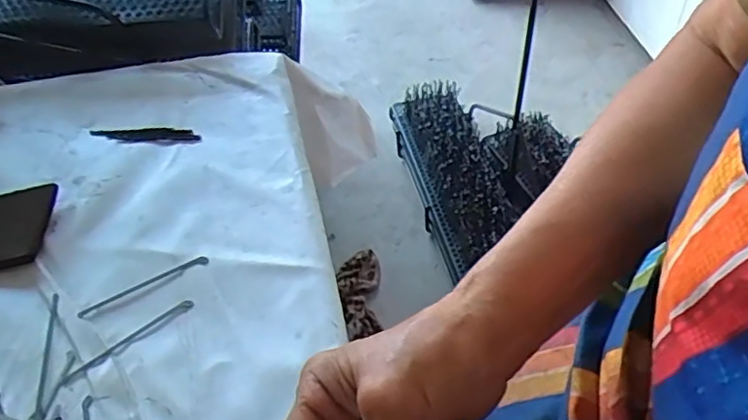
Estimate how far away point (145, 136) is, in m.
0.656
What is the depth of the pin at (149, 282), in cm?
52.4
